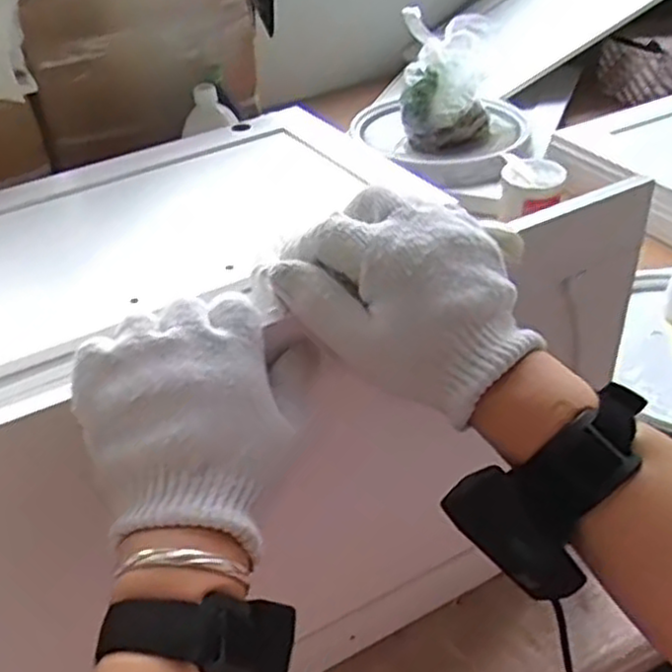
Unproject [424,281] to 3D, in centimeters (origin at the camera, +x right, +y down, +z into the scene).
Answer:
(4.2, -2.6, 36.7)

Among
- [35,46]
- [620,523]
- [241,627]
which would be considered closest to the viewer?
[241,627]

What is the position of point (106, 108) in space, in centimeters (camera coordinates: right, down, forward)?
(-32.6, -32.1, 105.1)

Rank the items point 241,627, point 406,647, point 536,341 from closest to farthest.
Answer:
point 241,627 → point 536,341 → point 406,647

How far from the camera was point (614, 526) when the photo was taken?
0.352m

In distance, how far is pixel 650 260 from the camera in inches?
44.11

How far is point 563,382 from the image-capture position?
376mm

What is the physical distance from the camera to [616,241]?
510mm

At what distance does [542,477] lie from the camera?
1.191ft

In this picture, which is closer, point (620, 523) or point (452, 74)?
point (620, 523)

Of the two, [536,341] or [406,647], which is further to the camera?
[406,647]

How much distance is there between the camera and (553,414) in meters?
0.362

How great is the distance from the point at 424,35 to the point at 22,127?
0.617 m

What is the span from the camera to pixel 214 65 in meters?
1.077

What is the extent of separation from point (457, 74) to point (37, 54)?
633mm

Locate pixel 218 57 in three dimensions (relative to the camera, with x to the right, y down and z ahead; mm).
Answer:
(-174, -406, 1108)

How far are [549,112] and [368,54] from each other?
460mm

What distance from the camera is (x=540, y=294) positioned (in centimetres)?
53.6

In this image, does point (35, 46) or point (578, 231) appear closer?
point (578, 231)

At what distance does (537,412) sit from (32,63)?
37.07 inches

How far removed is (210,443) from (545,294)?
0.295m

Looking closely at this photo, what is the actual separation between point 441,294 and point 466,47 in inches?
39.85

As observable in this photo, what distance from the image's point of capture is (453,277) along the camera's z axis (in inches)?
14.68
